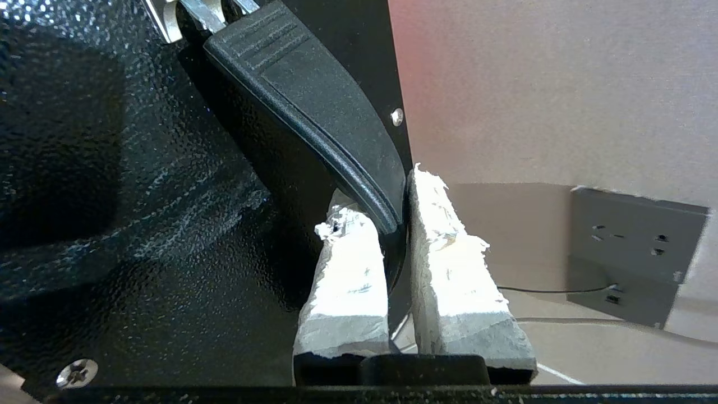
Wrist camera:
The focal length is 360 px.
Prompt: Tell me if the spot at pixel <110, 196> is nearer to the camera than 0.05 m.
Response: No

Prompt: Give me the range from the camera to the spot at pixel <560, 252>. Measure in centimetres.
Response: 38.3 cm

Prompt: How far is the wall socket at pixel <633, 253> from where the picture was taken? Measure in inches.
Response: 12.8 in

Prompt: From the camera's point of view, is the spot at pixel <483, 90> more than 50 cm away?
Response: No

